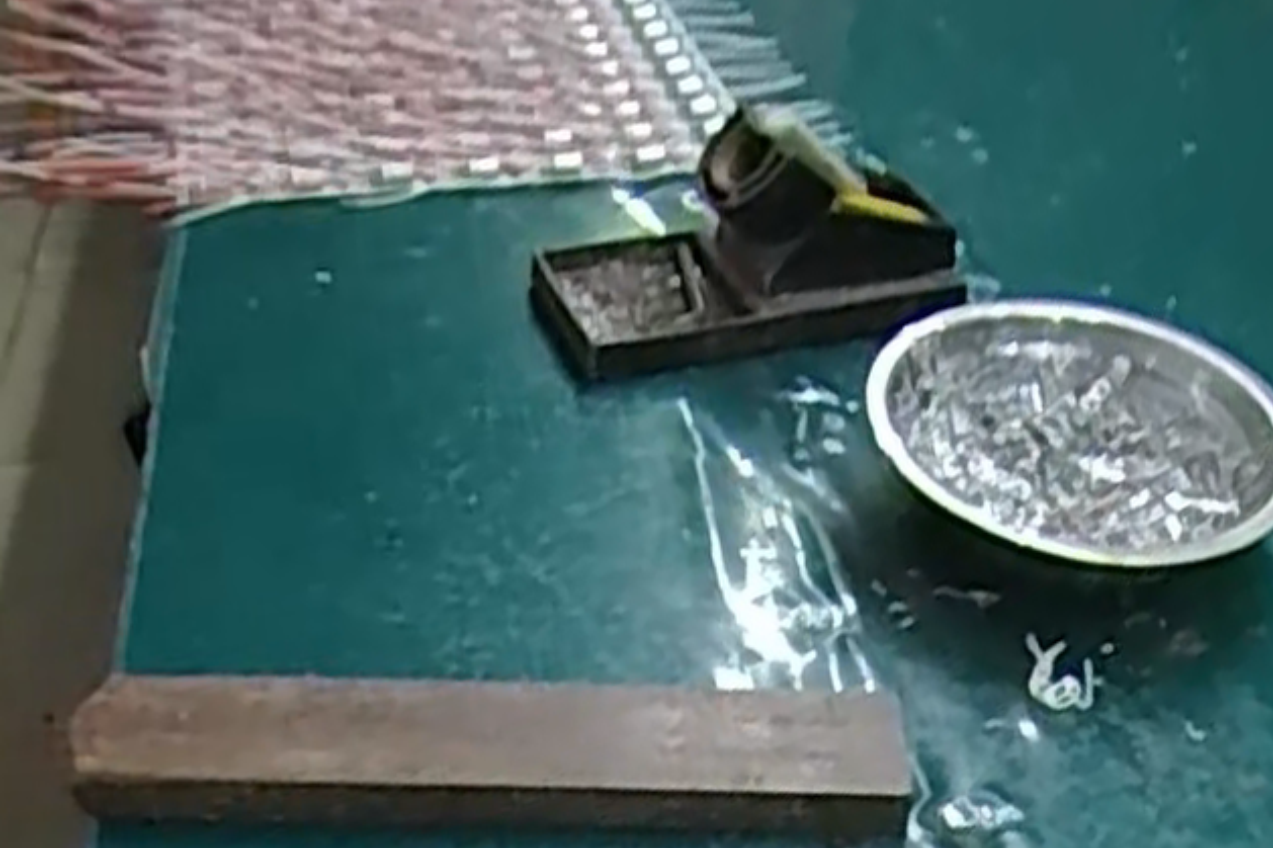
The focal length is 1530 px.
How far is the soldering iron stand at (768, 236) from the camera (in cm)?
52.9
